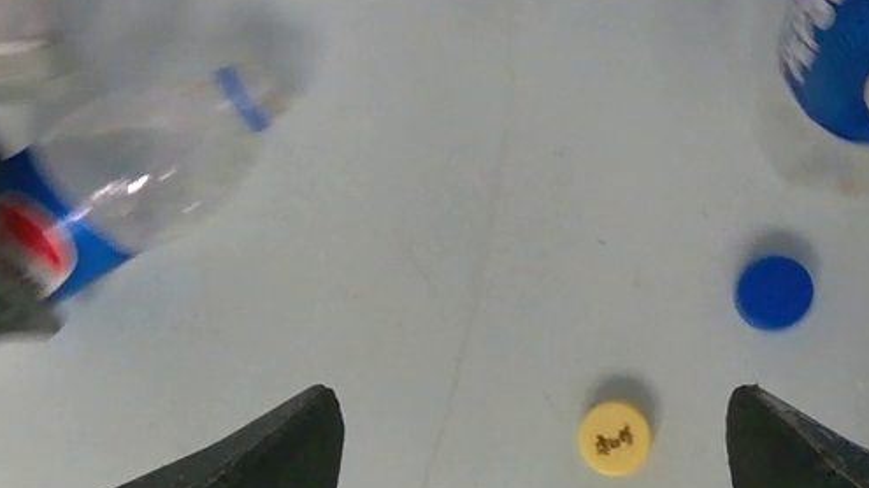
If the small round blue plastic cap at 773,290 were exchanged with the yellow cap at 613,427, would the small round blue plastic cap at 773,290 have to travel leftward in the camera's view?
Yes.
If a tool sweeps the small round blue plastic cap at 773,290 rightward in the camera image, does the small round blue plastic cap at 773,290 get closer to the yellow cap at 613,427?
No.
